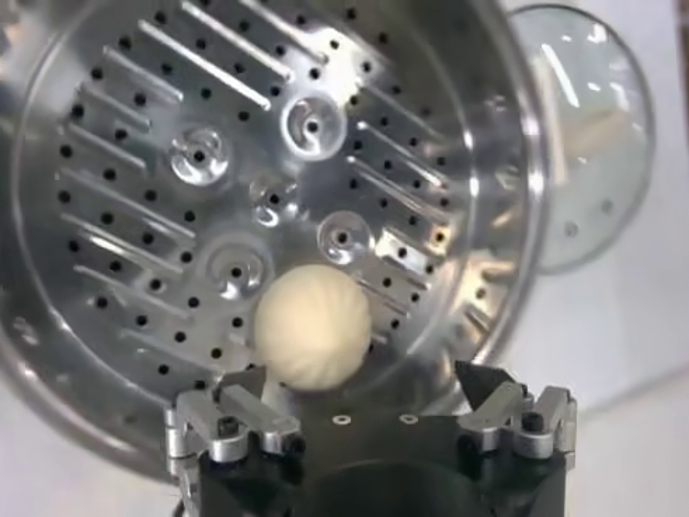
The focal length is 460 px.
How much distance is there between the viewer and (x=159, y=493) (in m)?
0.438

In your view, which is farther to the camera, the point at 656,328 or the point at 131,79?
the point at 656,328

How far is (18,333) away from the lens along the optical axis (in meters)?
0.208

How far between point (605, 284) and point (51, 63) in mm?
583

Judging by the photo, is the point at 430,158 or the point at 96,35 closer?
the point at 96,35

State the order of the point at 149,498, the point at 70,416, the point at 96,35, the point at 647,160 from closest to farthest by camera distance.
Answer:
the point at 70,416 < the point at 96,35 < the point at 149,498 < the point at 647,160

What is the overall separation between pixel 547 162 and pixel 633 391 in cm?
46.2

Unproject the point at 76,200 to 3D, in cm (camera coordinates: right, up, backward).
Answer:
(-15.0, 3.2, -25.7)

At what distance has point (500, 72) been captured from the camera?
0.262 metres

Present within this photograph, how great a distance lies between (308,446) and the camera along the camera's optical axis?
150 millimetres

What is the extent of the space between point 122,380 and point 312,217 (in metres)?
0.150

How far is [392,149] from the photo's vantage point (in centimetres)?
30.9

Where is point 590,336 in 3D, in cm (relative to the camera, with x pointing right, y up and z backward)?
(30.0, -9.5, -56.1)

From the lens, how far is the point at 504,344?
268mm

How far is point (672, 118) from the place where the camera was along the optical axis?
0.560 metres

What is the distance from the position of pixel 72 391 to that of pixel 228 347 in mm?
91

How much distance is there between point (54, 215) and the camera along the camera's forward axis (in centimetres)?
25.4

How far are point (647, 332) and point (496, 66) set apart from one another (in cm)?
48.8

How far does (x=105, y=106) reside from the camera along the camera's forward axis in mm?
256

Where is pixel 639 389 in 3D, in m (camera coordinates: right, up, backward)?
(0.372, -0.166, -0.576)

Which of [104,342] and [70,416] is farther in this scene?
[104,342]

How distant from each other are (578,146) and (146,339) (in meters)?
0.424

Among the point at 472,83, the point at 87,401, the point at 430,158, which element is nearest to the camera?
the point at 87,401
